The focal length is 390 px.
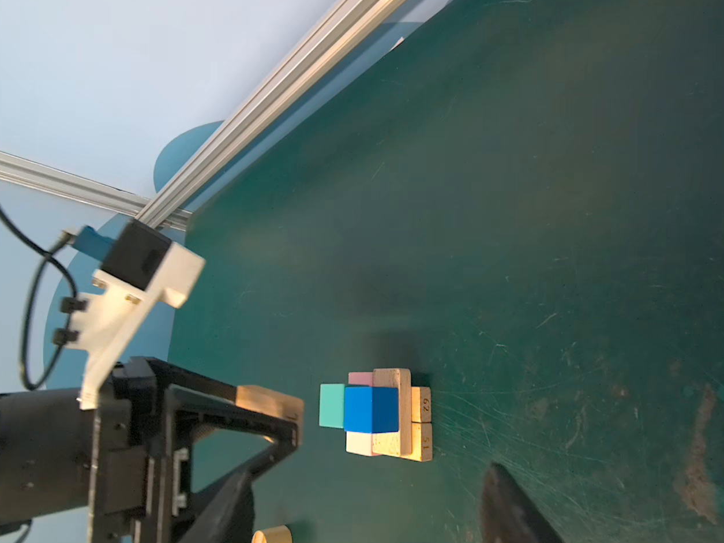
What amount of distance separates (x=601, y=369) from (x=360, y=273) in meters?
0.226

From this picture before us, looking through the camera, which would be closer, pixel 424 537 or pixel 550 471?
pixel 550 471

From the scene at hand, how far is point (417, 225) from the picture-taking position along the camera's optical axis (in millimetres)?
356

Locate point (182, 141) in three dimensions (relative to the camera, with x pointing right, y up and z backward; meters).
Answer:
(-0.290, 0.197, -0.620)

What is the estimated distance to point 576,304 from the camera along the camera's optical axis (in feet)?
0.808

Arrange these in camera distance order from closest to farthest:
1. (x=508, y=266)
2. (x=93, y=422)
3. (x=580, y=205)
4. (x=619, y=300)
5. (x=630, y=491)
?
(x=93, y=422) < (x=630, y=491) < (x=619, y=300) < (x=580, y=205) < (x=508, y=266)

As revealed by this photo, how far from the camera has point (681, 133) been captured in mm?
225

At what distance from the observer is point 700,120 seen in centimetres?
21.9

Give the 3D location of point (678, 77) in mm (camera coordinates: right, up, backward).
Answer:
(186, 107, -231)

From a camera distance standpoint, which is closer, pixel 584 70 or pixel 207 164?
pixel 584 70

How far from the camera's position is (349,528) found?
0.342 m

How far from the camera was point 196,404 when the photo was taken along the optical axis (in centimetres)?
18.4

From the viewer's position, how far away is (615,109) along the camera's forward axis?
25.3cm

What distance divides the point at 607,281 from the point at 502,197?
0.095 m

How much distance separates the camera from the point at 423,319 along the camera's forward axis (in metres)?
0.330

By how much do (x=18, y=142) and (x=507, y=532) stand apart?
2.803 ft

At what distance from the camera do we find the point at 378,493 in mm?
328

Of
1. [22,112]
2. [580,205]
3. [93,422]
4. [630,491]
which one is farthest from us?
[22,112]

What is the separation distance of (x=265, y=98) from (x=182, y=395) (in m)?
0.361

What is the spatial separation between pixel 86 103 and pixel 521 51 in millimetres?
578

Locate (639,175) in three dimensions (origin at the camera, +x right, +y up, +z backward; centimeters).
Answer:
(16.6, 5.4, -23.5)

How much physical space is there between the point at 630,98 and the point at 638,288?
4.46 inches
